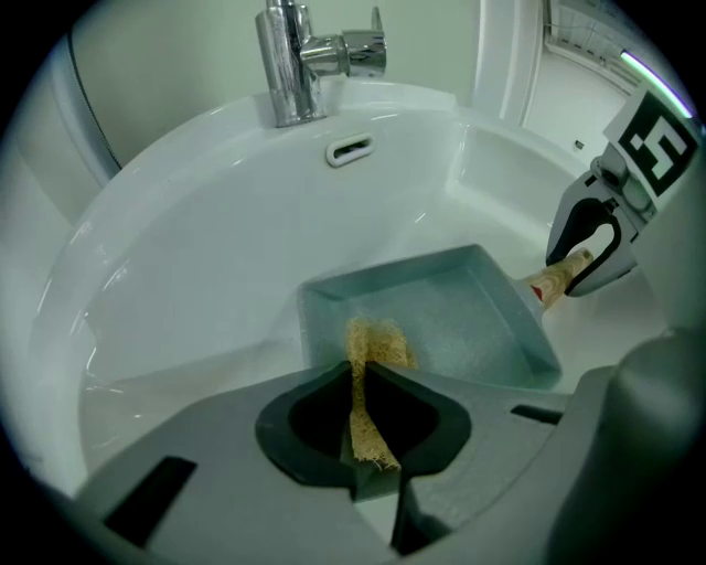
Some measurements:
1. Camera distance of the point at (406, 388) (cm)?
6.1 cm from the camera.
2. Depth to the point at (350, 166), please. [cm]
Looks like 12.1 cm.
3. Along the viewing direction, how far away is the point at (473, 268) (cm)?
Estimated at 16.8 cm.
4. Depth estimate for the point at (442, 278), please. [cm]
17.4 cm, roughly.
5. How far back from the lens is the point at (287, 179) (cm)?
About 9.5 cm.
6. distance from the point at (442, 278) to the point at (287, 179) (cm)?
approx 17.5 cm
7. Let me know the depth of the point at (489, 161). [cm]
It's 21.6 cm away.
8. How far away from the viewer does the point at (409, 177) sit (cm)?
It's about 17.9 cm away.
